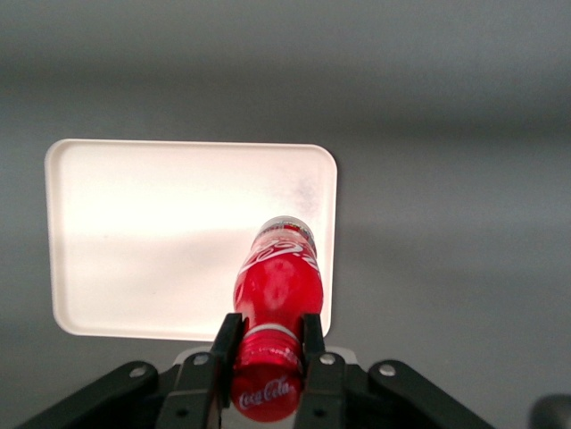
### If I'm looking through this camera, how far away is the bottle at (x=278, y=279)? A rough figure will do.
Around 7 inches.

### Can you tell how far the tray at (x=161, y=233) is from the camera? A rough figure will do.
Around 18 inches.

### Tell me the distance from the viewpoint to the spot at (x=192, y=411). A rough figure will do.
Around 3 inches.

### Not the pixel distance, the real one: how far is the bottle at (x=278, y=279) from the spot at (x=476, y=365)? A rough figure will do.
Around 18 inches.

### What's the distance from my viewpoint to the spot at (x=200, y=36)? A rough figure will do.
Around 17 inches.

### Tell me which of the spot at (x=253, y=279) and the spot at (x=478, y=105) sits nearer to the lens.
The spot at (x=253, y=279).

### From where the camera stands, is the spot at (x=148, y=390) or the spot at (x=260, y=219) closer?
The spot at (x=148, y=390).

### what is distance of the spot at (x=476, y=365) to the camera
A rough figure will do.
Around 19 inches.

